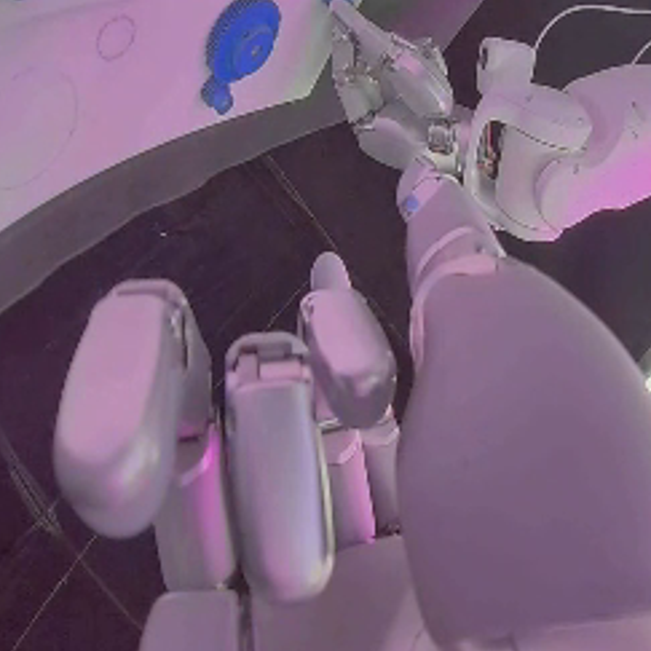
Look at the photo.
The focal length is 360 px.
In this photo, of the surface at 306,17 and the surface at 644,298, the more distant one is the surface at 644,298.
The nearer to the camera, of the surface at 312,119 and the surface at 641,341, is the surface at 312,119.
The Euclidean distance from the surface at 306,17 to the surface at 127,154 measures one hundred seventy-six millimetres.
